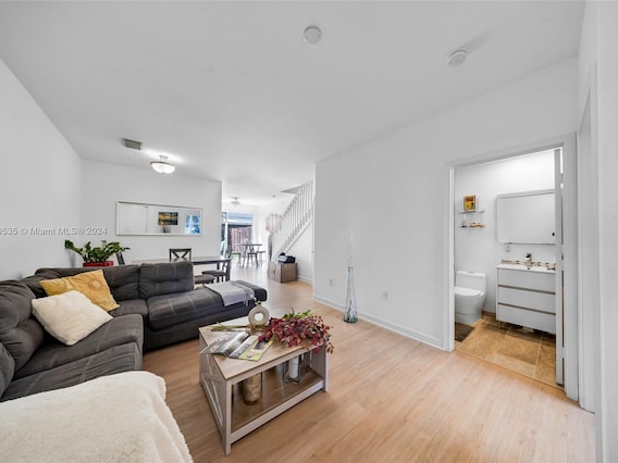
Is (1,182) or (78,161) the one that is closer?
(1,182)

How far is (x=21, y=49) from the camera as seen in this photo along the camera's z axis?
1.81 meters

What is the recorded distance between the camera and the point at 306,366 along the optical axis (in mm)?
1973

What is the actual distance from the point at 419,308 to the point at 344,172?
2323mm

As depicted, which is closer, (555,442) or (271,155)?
(555,442)

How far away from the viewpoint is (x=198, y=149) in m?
3.77

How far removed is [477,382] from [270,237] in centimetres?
708

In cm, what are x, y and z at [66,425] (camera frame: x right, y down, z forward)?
(-67, 55, 65)

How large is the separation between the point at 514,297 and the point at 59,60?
207 inches

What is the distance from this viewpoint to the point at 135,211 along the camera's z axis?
4.97 meters

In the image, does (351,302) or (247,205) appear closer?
(351,302)

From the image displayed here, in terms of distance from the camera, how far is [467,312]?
3.00 m

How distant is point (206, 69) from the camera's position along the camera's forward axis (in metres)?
1.94

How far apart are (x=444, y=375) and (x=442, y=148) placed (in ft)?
7.62

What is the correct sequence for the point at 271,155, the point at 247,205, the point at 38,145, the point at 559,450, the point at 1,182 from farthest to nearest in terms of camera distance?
1. the point at 247,205
2. the point at 271,155
3. the point at 38,145
4. the point at 1,182
5. the point at 559,450

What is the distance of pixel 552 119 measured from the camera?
1782 mm

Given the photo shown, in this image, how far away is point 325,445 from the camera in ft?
4.50

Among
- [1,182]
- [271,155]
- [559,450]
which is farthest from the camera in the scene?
[271,155]

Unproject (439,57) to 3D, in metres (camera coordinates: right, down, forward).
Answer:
(1.04, -1.38, 1.73)

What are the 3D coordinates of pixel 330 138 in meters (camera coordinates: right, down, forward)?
(0.33, -1.36, 3.25)

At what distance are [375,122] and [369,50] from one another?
1.13 meters

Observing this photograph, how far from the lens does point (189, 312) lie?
2664 millimetres

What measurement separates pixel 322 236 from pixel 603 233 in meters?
3.35
